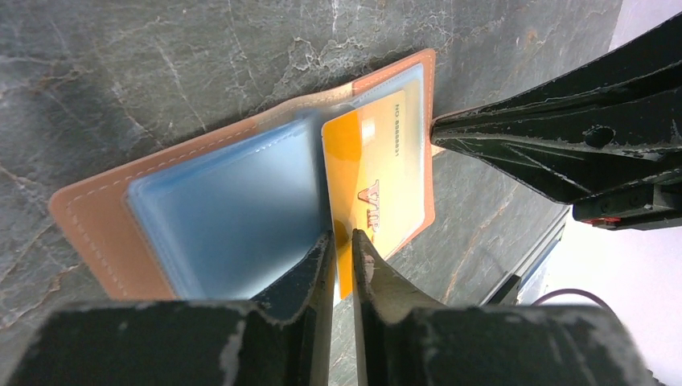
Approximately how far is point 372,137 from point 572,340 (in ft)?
0.44

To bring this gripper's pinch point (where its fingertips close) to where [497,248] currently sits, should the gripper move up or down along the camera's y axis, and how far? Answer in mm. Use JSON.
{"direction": "down", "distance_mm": 38}

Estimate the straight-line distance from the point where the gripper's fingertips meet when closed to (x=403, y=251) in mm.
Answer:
81

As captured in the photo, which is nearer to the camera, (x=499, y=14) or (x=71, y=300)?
(x=71, y=300)

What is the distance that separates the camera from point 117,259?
0.331ft

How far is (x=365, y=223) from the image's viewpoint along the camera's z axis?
17.0 centimetres

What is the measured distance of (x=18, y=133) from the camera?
0.08 meters

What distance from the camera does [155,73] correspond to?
0.09 m

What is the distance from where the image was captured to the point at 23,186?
3.19 inches

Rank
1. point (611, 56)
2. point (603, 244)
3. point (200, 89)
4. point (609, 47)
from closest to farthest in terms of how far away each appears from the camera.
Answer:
point (200, 89), point (611, 56), point (609, 47), point (603, 244)

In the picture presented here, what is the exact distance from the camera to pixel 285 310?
2.74 inches

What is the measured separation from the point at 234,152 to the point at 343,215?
2.33 inches

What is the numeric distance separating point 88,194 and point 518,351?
0.10 metres

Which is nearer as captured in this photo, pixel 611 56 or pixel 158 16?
pixel 158 16

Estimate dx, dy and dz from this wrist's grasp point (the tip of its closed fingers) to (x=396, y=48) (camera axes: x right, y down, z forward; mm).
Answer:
(24, -84, 6)

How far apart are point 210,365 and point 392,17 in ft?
0.49

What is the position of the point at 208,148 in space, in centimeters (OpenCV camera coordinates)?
(-4.3, -1.4, 10.9)

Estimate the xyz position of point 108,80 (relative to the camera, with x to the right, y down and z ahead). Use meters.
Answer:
(-0.059, -0.028, 0.086)

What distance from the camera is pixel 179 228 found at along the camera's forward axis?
0.11 meters

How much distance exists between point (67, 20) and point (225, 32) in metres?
0.04

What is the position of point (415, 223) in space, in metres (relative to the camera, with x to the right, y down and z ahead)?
(0.040, 0.017, 0.203)

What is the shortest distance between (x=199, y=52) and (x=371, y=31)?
72 millimetres

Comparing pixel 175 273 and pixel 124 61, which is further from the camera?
pixel 175 273

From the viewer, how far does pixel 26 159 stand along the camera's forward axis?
0.262ft

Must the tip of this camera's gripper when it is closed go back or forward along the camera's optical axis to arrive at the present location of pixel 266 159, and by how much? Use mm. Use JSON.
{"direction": "back", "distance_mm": 25}

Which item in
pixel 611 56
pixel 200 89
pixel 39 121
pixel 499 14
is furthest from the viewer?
pixel 499 14

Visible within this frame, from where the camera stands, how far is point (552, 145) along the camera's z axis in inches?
5.68
